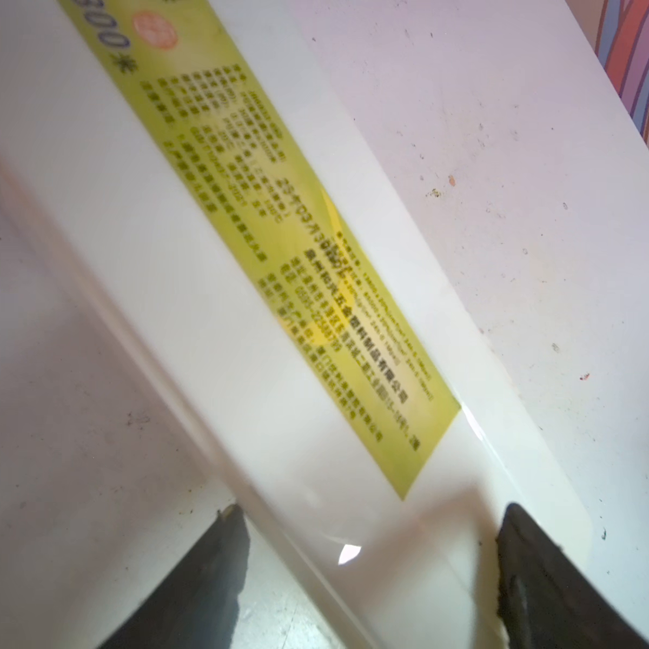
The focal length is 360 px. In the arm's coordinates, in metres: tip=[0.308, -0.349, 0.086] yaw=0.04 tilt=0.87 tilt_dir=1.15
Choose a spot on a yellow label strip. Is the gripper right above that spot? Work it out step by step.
Yellow label strip: at (284, 247)
Where the gripper would land: (366, 523)
Gap right in the image ≈ -0.031 m
Gap up in the image ≈ 0.060 m
Image right, in the arm's axes = (cos(yaw), sin(yaw)) = (cos(0.04), sin(0.04)) = (0.999, 0.040)
Image up, in the arm's axes = (-sin(yaw), cos(yaw)) = (-0.040, 0.999)
Move = gap right × image right + gap up × image up = -0.031 × (0.999, 0.040) + 0.060 × (-0.040, 0.999) = (-0.033, 0.059) m
Target = tip + move = (0.308, -0.349) + (-0.033, 0.059) = (0.275, -0.290) m
Length of the move = √((-0.033)² + 0.059²) = 0.068 m
Lined up (within 0.02 m)? 0.068 ≥ 0.02, so no
